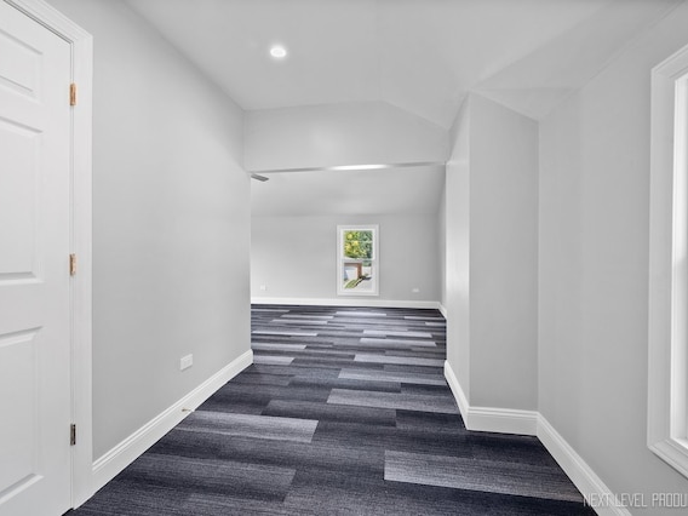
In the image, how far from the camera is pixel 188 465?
5.79ft

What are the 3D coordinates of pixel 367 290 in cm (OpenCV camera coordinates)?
(51, 70, 740)

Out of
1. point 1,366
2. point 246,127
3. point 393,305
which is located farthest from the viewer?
point 393,305

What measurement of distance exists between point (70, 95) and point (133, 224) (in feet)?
2.11

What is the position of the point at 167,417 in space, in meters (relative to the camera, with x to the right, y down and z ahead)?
(-1.10, 0.99, 2.09)

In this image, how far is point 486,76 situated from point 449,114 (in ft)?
2.11

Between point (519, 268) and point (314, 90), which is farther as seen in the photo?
point (314, 90)

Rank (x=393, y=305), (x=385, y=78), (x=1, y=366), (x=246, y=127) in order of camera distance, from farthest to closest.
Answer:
(x=393, y=305) > (x=246, y=127) > (x=385, y=78) > (x=1, y=366)

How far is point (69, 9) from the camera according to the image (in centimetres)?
144

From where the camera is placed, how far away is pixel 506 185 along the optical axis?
210 centimetres

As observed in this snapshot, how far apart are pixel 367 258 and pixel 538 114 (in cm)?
550

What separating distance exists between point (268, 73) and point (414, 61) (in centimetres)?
106

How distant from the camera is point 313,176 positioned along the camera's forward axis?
18.6 feet

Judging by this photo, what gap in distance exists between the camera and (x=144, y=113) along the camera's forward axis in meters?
1.89

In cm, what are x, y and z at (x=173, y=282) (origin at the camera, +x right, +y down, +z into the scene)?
(-109, 16, 214)

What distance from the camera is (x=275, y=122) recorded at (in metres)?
3.05

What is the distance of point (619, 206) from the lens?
1.39m

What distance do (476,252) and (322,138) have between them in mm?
1683

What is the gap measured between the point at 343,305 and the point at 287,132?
4837mm

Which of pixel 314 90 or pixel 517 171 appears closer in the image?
pixel 517 171

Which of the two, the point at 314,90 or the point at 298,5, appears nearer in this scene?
the point at 298,5

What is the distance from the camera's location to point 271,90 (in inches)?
107

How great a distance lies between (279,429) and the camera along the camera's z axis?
7.02ft
